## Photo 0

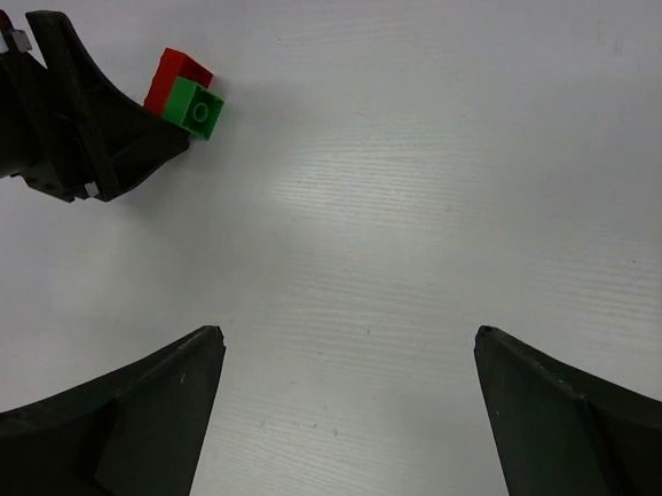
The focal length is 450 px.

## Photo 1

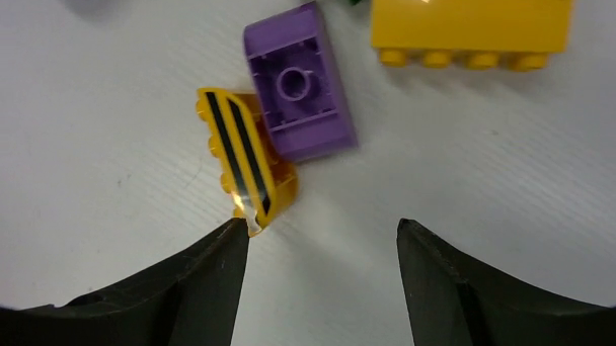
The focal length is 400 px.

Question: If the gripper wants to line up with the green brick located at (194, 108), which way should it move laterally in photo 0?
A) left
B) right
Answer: A)

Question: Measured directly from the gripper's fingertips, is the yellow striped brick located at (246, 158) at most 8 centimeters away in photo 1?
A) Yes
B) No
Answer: A)

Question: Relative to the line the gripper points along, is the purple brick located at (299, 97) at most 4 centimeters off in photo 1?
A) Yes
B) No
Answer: A)

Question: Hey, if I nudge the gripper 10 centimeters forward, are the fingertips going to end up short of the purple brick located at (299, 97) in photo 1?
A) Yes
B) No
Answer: B)

